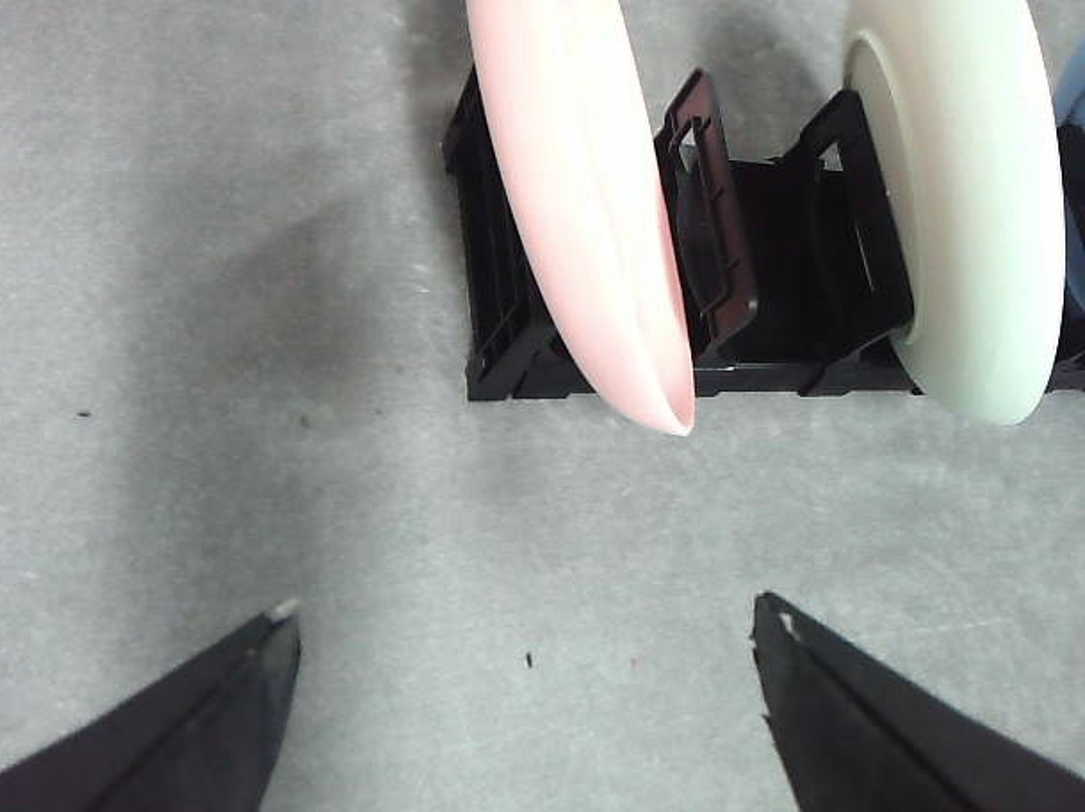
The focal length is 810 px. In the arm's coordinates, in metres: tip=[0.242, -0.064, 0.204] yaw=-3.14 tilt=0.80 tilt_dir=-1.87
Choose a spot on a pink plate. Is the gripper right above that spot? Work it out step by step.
Pink plate: at (569, 123)
Going straight down, the gripper lands at: (378, 708)
Gap right in the picture ≈ 0.016 m
Gap up in the picture ≈ 0.121 m
Picture right, in the arm's axes = (cos(yaw), sin(yaw)) = (cos(-3.14), sin(-3.14)) = (-1.000, -0.002)
Picture up, in the arm's axes = (-sin(yaw), cos(yaw)) = (0.002, -1.000)
Move = gap right · picture right + gap up · picture up = 0.016 · (-1.000, -0.002) + 0.121 · (0.002, -1.000) = (-0.016, -0.121) m
New position = tip + move = (0.242, -0.064) + (-0.016, -0.121) = (0.226, -0.185) m
Distance to move = √((-0.016)² + (-0.121)²) = 0.122 m
Lined up (within 0.02 m)? 0.122 ≥ 0.02, so no
